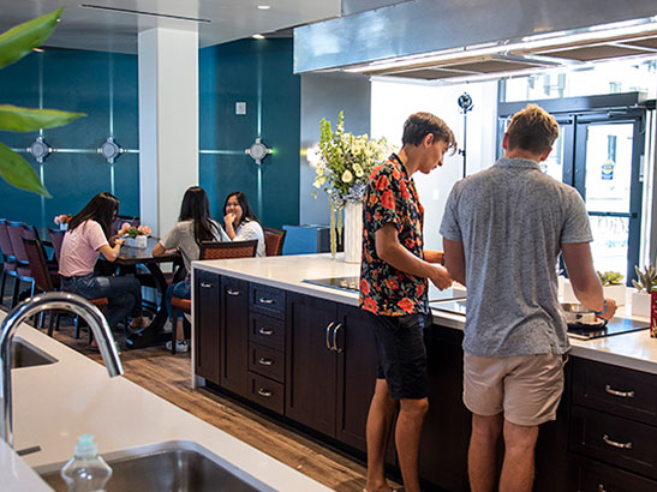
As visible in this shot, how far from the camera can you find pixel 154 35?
772cm

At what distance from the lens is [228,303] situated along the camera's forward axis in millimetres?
4719

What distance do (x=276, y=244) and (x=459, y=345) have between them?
3815mm

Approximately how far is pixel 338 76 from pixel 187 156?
2.33m

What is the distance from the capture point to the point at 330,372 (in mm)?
3918

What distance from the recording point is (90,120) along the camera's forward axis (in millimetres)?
10746

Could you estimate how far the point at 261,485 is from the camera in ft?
4.86

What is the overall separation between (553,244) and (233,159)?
786 centimetres

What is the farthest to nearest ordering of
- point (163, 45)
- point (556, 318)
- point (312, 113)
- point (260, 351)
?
point (312, 113), point (163, 45), point (260, 351), point (556, 318)

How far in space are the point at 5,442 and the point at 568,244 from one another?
1826 mm

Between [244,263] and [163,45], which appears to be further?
[163,45]

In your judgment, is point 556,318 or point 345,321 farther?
point 345,321

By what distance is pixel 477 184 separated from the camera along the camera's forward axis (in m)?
2.69

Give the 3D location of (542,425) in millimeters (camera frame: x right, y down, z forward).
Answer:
(772, 649, 2854)

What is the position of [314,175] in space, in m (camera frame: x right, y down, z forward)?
(-0.17, -0.84, 9.47)

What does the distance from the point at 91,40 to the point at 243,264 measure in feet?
17.0

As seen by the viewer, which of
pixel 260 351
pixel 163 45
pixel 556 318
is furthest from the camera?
pixel 163 45

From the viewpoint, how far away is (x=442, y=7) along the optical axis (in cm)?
305

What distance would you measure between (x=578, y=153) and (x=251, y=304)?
548 centimetres

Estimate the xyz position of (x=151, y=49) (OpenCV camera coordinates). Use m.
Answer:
(-1.73, -1.93, 7.80)

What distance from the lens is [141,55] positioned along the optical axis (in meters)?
7.96

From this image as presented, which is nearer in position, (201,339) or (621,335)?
(621,335)

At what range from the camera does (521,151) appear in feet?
8.74
